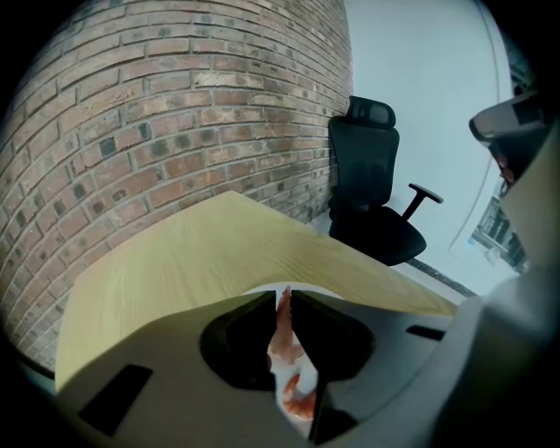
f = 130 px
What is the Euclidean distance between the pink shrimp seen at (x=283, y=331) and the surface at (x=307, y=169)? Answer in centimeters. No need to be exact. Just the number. 72
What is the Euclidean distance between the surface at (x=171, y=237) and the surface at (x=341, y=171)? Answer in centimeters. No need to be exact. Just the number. 84
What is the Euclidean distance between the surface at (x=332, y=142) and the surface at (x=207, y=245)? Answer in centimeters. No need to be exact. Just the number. 81
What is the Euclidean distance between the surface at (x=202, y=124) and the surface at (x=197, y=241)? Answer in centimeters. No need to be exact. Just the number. 33
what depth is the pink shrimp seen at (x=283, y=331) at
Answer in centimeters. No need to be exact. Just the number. 10
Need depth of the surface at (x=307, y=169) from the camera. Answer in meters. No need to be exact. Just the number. 0.68
